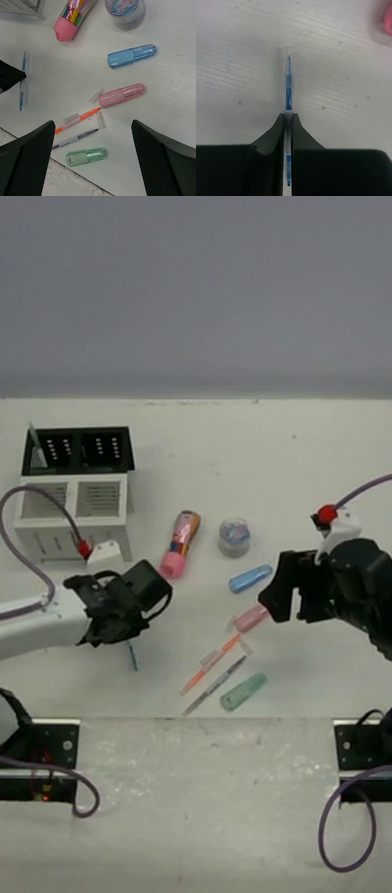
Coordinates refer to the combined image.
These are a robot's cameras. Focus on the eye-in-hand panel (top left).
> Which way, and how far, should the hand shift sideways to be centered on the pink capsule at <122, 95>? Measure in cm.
right 5.0 centimeters
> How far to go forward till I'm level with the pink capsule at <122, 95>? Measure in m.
about 0.106 meters
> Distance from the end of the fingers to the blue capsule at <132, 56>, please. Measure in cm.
about 17.1 centimeters
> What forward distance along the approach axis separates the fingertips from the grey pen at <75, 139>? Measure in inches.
about 2.5 inches
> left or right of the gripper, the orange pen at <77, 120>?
left
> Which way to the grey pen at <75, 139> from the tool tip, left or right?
left
